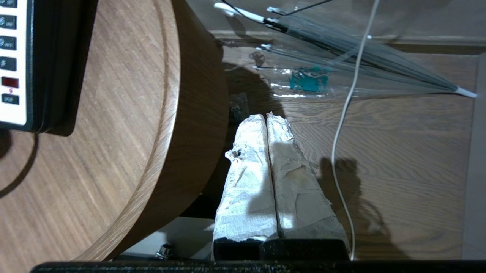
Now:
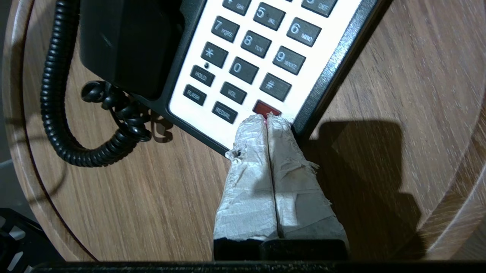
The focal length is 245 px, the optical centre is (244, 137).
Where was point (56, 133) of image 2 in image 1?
out of view
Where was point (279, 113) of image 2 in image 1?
[16, 79]
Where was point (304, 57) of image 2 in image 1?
[15, 37]
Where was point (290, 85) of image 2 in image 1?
[14, 58]
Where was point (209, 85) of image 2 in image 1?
out of view
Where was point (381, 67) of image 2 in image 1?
[104, 35]
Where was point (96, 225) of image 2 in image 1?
out of view
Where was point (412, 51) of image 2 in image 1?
[117, 19]
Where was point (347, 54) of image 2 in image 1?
[38, 26]
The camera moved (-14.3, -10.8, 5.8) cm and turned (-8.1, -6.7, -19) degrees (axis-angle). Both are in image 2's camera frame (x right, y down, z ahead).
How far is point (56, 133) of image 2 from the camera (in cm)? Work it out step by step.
In image 1: out of view, so can't triangulate
Estimated depth: about 21.9 cm
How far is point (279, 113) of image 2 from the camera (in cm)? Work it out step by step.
In image 1: (16, 79)
Lens distortion: small
Corrected for the turn = (16, 79) rotated by (8.1, 6.7, 19) degrees = (87, -17)
Parallax in x = 87 - 279 = -192 px
Pixels from centre = 87 - 244 = -157 px
Depth = (focal length * move right - pixels from centre * move ahead) / parallax = (245 * (-14.3) - (-157) * 5.8) / (-192) = (-3503.5 - (-910.6)) / (-192) = -2592.9 / (-192) = 13.5 cm
